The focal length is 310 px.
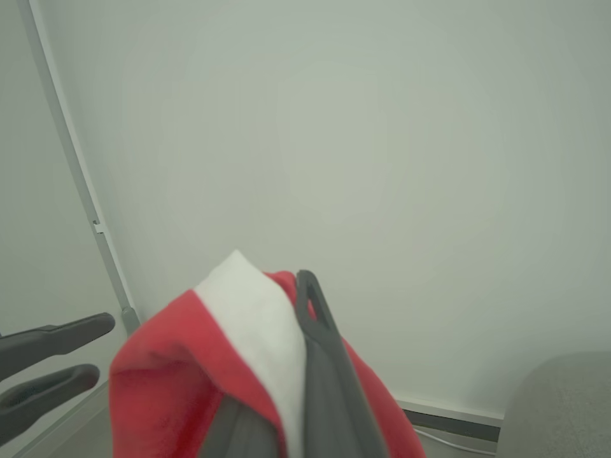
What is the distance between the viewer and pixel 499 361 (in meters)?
0.570

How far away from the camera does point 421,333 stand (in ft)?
1.988

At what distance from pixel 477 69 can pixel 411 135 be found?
0.381ft

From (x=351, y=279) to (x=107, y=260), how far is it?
65.8 centimetres

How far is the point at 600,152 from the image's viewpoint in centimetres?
41.2

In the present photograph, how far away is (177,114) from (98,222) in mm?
397

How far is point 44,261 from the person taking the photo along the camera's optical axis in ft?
2.209

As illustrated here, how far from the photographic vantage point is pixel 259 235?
65.7 cm

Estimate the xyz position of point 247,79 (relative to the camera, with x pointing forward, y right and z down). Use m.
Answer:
(0.541, -0.103, -0.262)

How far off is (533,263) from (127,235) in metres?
0.876

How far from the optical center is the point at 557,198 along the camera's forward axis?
1.471 feet

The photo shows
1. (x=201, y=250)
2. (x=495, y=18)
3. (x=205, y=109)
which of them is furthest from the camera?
(x=201, y=250)

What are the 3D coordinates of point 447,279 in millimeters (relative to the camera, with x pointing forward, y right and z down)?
(549, 241, 87)

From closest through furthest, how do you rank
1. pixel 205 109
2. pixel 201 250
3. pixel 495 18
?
pixel 495 18
pixel 205 109
pixel 201 250

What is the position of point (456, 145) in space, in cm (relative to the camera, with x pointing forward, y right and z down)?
(47.0, 21.9, -12.2)

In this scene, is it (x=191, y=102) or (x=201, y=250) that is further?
(x=201, y=250)

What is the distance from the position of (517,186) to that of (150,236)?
769 millimetres

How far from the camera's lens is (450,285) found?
1.805 ft

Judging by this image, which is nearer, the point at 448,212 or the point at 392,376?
the point at 448,212

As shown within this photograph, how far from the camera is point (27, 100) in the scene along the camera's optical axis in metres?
0.632

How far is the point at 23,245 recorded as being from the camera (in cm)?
63.4

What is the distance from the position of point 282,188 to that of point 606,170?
475 millimetres

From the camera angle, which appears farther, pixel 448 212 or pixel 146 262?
pixel 146 262
